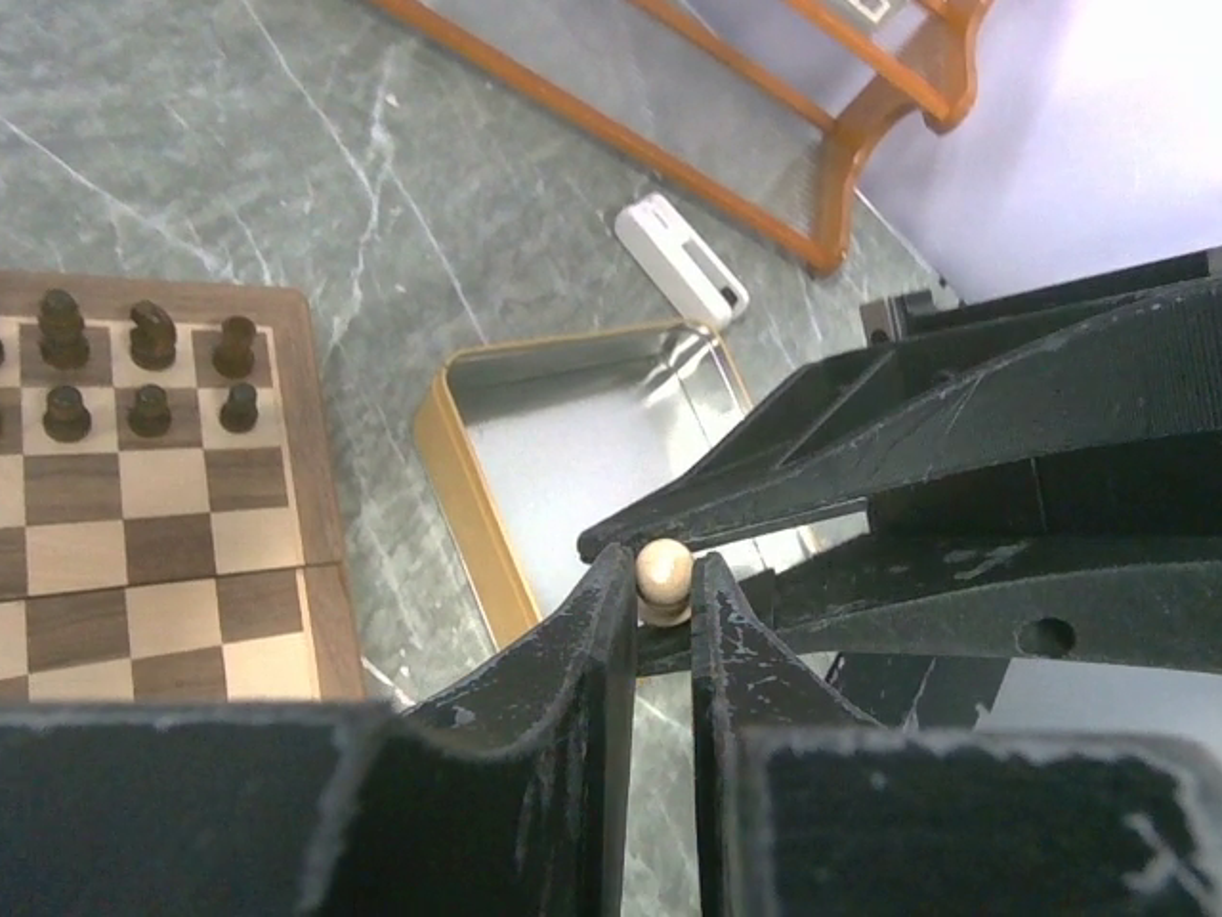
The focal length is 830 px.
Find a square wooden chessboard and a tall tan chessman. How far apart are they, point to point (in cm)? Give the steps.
Square wooden chessboard: at (123, 562), depth ≈ 32.3 cm
Tall tan chessman: at (661, 558), depth ≈ 14.0 cm
Difference across the image ≈ 22.3 cm
Depth difference = 32.3 − 14.0 = 18.3 cm
Straight-line distance = √(difference across the image² + depth difference²) = √(22.3² + 18.3²) = 28.8 cm
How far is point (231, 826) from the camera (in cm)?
3.2
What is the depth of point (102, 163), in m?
0.405
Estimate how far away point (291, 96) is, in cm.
47.9
